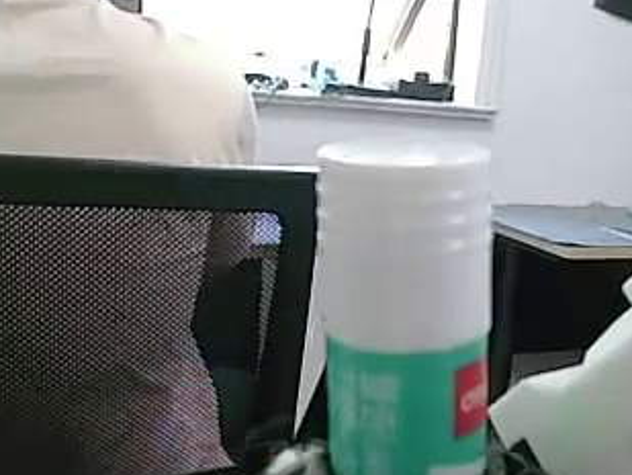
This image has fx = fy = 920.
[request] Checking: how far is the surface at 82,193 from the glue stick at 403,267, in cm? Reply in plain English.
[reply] Best guess: 53.0 cm.
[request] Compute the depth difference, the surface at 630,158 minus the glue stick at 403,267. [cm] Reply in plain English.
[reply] 300.5 cm farther.
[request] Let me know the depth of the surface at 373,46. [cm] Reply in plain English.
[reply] About 297.5 cm.
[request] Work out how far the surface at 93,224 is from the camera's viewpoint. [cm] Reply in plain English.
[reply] Somewhere near 64.7 cm.
